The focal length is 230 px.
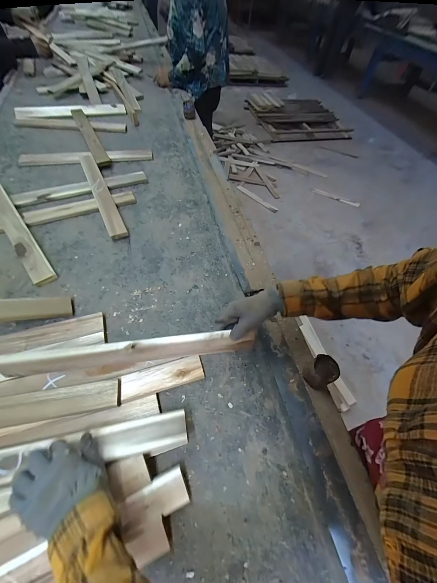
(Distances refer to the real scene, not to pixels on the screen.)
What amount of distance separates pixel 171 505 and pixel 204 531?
0.219 ft

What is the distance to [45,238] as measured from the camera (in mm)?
666

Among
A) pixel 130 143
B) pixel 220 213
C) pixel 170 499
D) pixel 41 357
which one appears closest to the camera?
pixel 170 499

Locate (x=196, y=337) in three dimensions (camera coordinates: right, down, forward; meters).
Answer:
(-0.042, 0.086, 0.441)

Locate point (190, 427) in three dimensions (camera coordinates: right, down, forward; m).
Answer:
(-0.053, 0.258, 0.445)

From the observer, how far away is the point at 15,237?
2.049 ft

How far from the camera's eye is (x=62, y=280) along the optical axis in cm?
59.3

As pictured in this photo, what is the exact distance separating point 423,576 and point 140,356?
16.05 inches

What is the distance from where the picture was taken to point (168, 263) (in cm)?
65.4

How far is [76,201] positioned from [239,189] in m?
1.670

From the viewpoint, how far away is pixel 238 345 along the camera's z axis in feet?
1.517

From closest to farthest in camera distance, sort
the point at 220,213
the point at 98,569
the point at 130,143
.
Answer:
the point at 98,569
the point at 220,213
the point at 130,143

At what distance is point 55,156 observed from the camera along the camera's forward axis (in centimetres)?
87.1

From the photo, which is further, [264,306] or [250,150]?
[250,150]

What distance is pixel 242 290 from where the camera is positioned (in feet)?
2.062

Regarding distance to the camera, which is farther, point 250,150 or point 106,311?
point 250,150

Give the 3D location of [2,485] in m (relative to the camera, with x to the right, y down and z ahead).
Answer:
(-0.313, 0.280, 0.339)

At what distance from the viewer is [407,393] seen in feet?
0.711

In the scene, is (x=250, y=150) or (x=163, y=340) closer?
(x=163, y=340)

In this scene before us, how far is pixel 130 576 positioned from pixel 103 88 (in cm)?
172.2

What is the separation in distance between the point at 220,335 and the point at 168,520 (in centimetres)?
29.8

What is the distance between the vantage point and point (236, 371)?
50.6 centimetres

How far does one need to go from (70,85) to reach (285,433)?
66.69 inches
